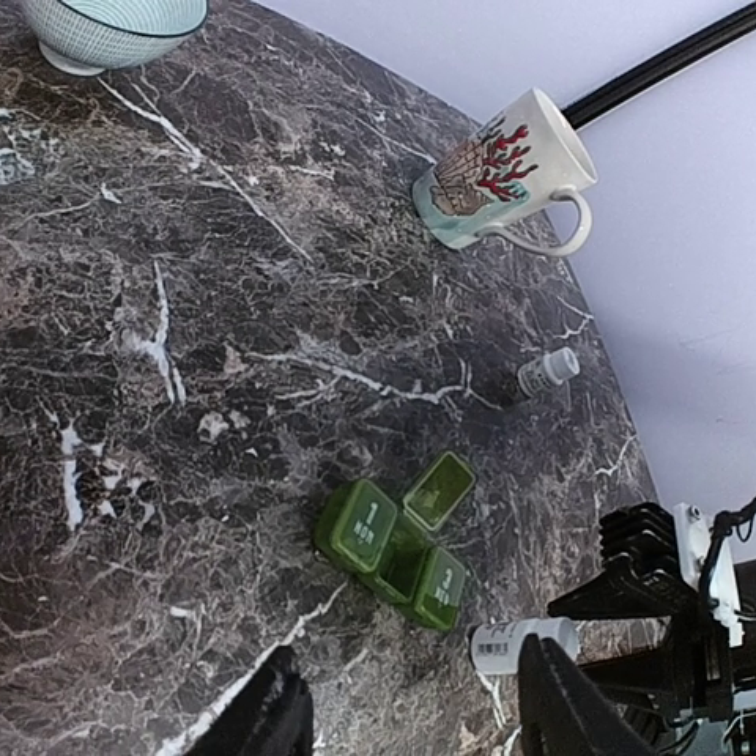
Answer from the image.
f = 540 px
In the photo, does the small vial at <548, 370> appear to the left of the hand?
No

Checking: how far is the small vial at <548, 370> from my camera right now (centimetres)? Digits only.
44.7

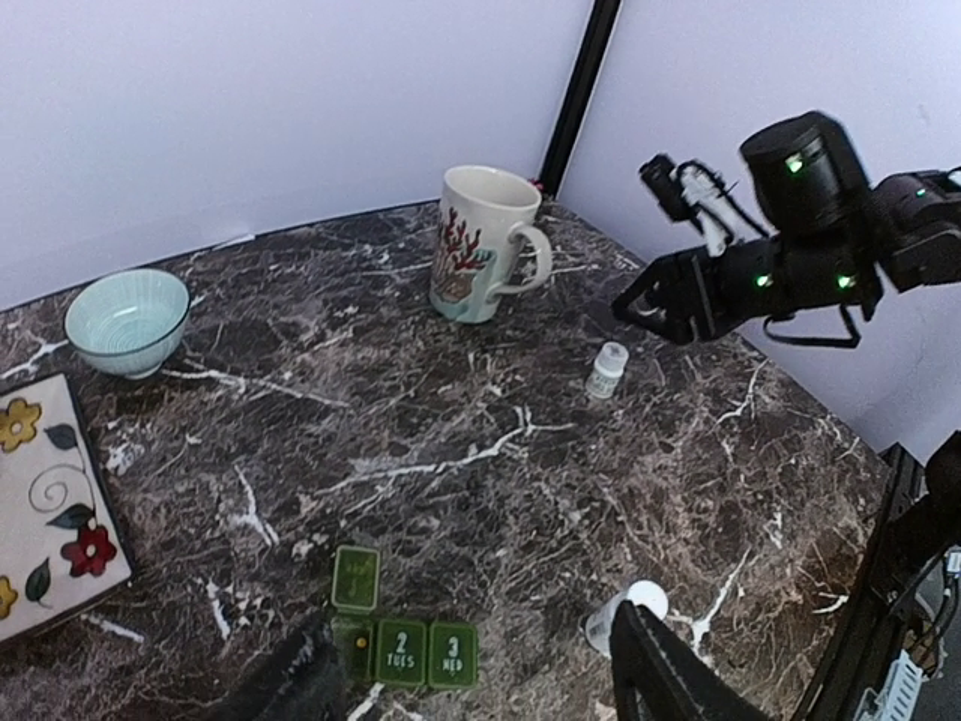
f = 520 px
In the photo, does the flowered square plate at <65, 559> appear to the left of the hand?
Yes

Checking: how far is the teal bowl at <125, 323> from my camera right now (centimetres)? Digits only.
37.9

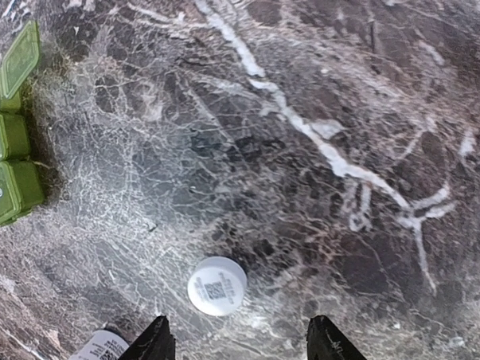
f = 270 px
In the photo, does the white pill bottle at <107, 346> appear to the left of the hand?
Yes

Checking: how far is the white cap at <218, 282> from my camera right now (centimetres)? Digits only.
11.2

